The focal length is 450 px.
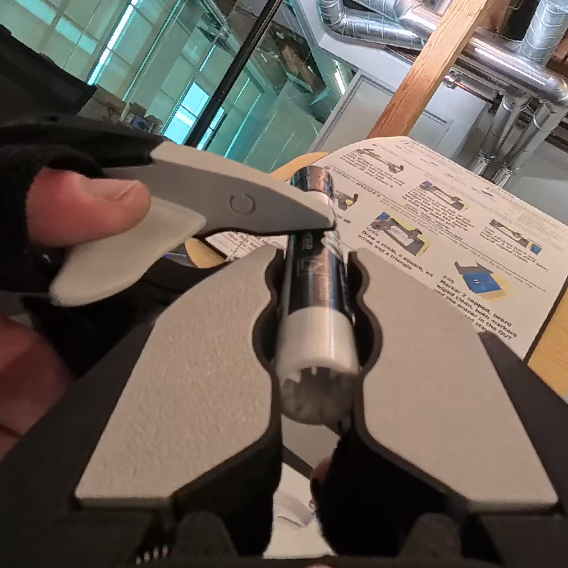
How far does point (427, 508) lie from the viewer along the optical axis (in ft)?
0.21

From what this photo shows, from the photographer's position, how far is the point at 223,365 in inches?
3.40

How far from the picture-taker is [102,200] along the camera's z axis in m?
0.12

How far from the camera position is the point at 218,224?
0.455 feet

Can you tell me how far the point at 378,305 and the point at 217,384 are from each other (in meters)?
0.04

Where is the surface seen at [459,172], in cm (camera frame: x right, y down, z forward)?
(23.9, -15.0, 58.5)

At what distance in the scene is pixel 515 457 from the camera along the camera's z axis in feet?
0.22

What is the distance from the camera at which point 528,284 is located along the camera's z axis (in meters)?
0.41

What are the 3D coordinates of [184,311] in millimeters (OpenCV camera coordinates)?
(-21, 6, 101)

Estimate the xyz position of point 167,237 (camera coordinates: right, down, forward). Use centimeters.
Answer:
(-3.2, -1.4, 13.1)

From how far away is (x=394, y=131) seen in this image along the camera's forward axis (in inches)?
107.53

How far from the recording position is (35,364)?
0.13m

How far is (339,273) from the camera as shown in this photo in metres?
0.12
